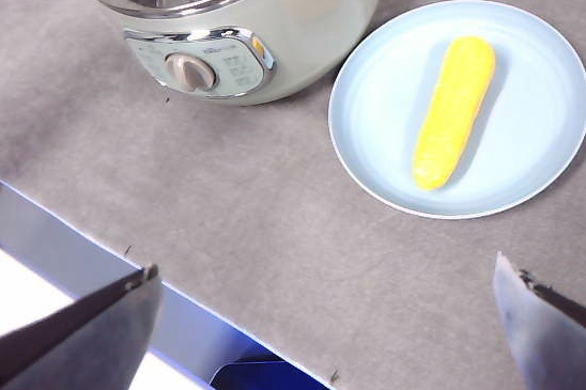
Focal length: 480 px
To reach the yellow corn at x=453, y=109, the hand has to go right.
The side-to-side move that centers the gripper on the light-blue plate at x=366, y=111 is 3.0 cm right.
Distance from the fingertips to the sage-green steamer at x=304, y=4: 27.9 cm.
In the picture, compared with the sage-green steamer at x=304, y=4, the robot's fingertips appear lower.
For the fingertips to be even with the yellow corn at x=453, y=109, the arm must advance 24.4 cm.
